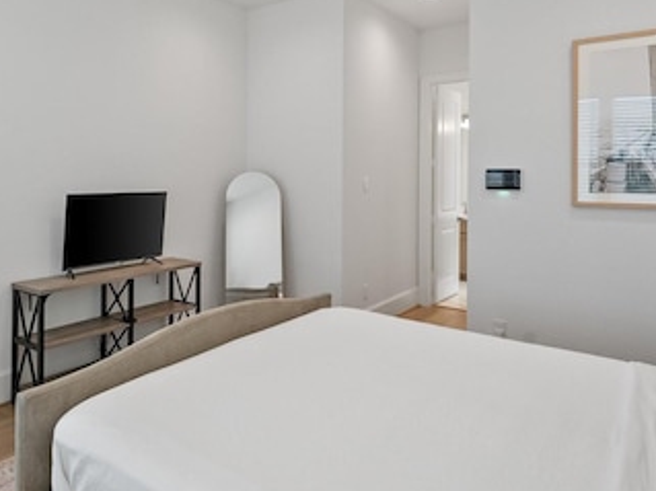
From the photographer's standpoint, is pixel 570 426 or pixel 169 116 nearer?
pixel 570 426

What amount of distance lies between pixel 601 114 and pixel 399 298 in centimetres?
253

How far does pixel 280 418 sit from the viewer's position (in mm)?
1633

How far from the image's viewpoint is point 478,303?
389cm

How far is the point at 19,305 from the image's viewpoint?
9.64 ft

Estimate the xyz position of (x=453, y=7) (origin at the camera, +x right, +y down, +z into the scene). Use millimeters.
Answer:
(1056, -2102, 4849)

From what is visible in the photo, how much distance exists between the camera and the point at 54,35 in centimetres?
296

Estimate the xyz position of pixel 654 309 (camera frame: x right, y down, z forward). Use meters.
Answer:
(1.72, 0.31, 3.50)

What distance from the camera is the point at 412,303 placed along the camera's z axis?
5702 mm

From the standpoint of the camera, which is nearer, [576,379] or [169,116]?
[576,379]

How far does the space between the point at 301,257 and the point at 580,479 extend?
326 centimetres

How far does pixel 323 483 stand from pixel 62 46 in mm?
2942

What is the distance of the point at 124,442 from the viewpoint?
1.40 meters

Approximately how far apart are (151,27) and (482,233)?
2697mm

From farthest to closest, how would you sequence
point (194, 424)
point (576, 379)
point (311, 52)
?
point (311, 52)
point (576, 379)
point (194, 424)

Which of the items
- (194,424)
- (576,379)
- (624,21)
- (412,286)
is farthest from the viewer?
(412,286)

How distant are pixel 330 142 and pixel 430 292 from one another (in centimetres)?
217

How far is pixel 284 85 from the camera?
14.8ft

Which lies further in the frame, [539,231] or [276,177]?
[276,177]

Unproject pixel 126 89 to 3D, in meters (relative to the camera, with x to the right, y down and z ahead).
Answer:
(-1.41, -1.09, 3.50)

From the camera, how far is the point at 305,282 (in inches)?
182

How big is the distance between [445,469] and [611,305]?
250 centimetres

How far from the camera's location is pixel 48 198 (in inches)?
121
